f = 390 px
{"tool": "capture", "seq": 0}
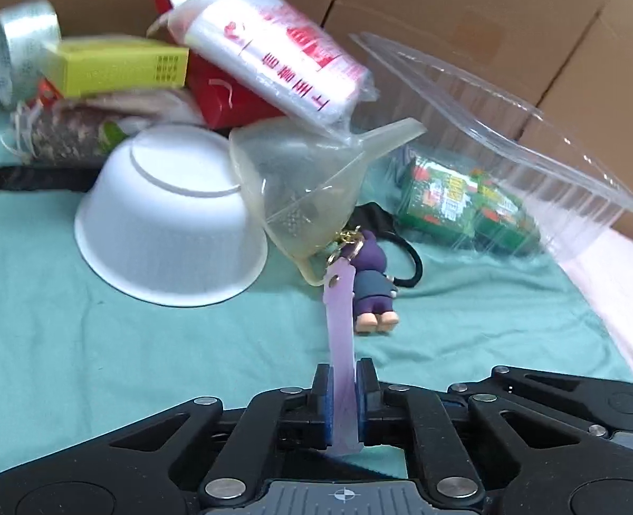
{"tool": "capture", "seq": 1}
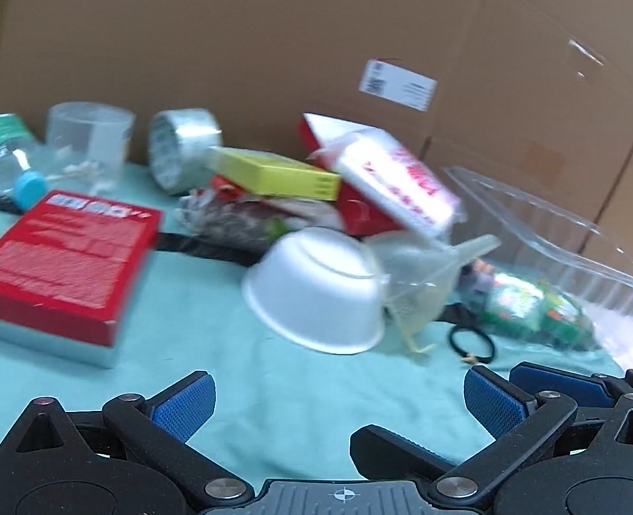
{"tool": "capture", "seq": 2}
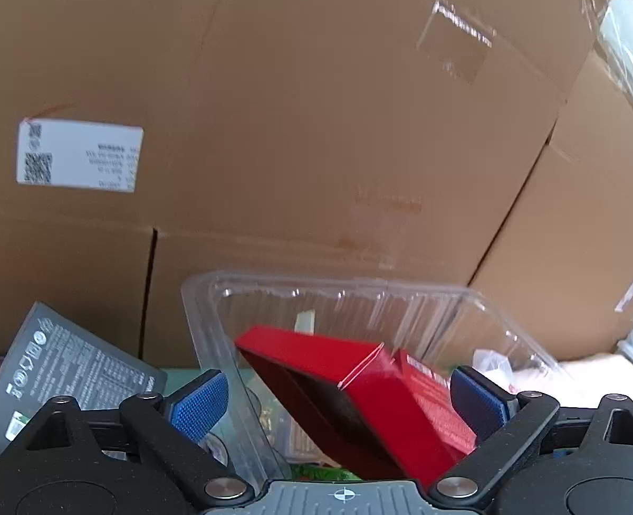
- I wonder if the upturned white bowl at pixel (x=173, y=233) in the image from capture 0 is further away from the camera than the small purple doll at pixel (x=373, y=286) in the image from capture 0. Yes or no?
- No.
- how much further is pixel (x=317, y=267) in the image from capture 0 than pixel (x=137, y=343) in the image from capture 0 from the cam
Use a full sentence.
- Behind pixel (x=137, y=343) in the image from capture 0, at a greater camera distance, sits pixel (x=317, y=267) in the image from capture 0, by 7.2 cm.
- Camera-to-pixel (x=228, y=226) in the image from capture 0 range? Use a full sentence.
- Pixel (x=228, y=226) in the image from capture 0 is at a depth of 18.5 cm.
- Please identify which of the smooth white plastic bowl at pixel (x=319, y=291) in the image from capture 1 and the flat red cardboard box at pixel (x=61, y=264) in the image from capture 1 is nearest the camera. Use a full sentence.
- Of the two, the smooth white plastic bowl at pixel (x=319, y=291) in the image from capture 1 and the flat red cardboard box at pixel (x=61, y=264) in the image from capture 1, the one nearest the camera is the flat red cardboard box.
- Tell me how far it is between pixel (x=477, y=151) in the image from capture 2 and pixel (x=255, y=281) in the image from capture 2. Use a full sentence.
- From pixel (x=477, y=151) in the image from capture 2 to pixel (x=255, y=281) in the image from capture 2 it is 22.0 cm.
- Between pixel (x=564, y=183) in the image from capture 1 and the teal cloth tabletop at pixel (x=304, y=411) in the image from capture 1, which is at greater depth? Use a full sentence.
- Between pixel (x=564, y=183) in the image from capture 1 and the teal cloth tabletop at pixel (x=304, y=411) in the image from capture 1, the object deeper in the scene is pixel (x=564, y=183) in the image from capture 1.
